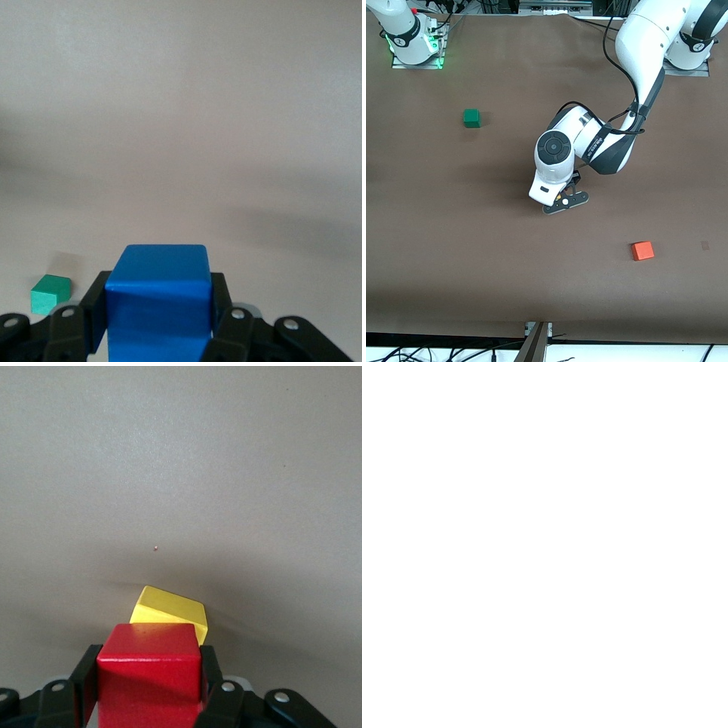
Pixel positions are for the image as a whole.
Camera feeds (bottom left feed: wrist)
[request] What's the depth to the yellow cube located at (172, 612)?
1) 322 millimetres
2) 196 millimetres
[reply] 2
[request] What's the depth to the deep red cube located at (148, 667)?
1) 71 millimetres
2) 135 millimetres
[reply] 2
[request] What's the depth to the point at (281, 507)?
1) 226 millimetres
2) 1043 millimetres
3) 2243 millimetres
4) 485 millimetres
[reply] 1
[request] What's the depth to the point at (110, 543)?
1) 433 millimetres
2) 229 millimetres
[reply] 2
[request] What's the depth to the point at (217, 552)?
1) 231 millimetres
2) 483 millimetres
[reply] 1
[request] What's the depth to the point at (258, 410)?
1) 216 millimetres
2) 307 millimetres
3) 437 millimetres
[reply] 1
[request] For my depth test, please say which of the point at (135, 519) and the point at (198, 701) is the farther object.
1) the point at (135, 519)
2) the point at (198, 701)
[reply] 1
